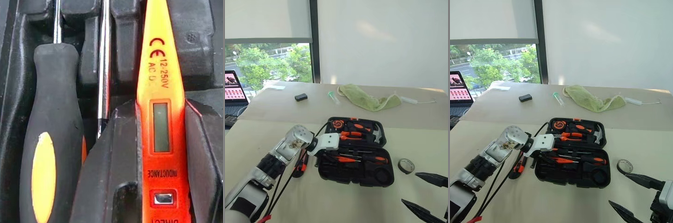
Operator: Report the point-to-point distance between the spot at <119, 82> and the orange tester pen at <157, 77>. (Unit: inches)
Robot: about 0.7 inches
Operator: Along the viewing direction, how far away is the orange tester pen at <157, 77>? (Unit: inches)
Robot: about 3.5 inches
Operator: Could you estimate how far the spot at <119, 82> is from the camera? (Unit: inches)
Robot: about 4.0 inches
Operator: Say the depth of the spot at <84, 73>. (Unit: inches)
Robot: about 4.1 inches
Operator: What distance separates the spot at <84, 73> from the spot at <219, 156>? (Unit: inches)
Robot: about 2.4 inches
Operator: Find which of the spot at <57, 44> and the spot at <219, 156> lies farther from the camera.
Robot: the spot at <57, 44>
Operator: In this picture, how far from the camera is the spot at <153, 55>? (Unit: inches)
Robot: about 3.6 inches
